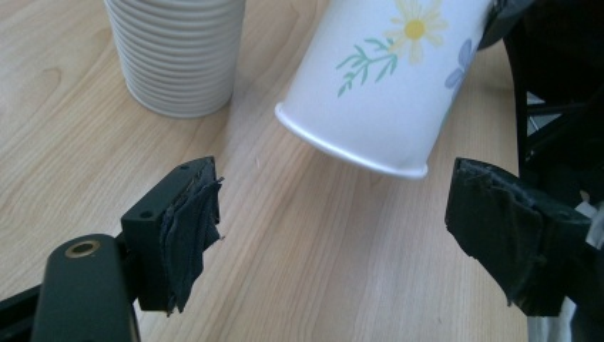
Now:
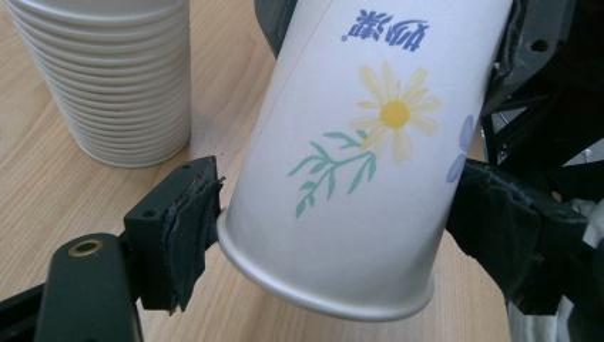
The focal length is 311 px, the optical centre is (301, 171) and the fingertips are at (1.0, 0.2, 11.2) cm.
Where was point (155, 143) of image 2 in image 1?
[201, 95]
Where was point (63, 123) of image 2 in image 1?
[117, 69]
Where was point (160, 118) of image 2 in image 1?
[210, 70]
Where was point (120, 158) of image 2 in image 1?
[167, 107]
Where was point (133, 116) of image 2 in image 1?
[186, 63]
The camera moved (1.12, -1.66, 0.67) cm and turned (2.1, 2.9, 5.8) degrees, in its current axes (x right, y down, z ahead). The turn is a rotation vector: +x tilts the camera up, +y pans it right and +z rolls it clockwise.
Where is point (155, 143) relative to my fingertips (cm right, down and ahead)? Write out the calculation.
In image 1: (201, 95)
Lens distortion: small
With the camera's turn undone = (201, 95) rotated by (-2.1, -2.9, -5.8) degrees = (177, 117)
Shift in y = 117 - 143 = -26 px
Pixels from centre = 117 - 171 = -54 px
Depth = (focal length * move down - pixels from centre * move ahead) / shift = (311 * (-1.66) - (-54) * 0.67) / (-26) = (-516.26 - (-36.18)) / (-26) = -480.08 / (-26) = 18.5 cm
Right of the camera = (x - centre x) * depth / focal length = (155 - 301) * 18.5 / 311 = -8.7 cm
Down from the camera = (y - centre y) * depth / focal length = (143 - 171) * 18.5 / 311 = -1.7 cm
Offset = (right, down, depth) - fingertips = (-8.7, -1.7, 18.5) - (1.0, 0.2, 11.2) = (-9.7, -1.9, 7.3) cm
If I closed now, would that point be between the fingertips? no
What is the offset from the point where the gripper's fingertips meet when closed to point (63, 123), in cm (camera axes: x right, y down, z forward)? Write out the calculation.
In image 1: (117, 69)
Lens distortion: small
With the camera's turn undone = (117, 69) rotated by (-2.1, -2.9, -5.8) degrees = (88, 99)
Shift in x = 88 - 63 = 25 px
Pixels from centre = 88 - 301 = -213 px
Depth = (focal length * move right - pixels from centre * move ahead) / shift = (311 * 1.12 - (-213) * 0.67) / 25 = (348.32 - (-142.71)) / 25 = 491.03 / 25 = 19.6 cm
Right of the camera: about -15.2 cm
Down from the camera: about -3.1 cm
Offset = (right, down, depth) - fingertips = (-15.2, -3.1, 19.6) - (1.0, 0.2, 11.2) = (-16.2, -3.3, 8.4) cm
If I closed now, would that point be between the fingertips? no
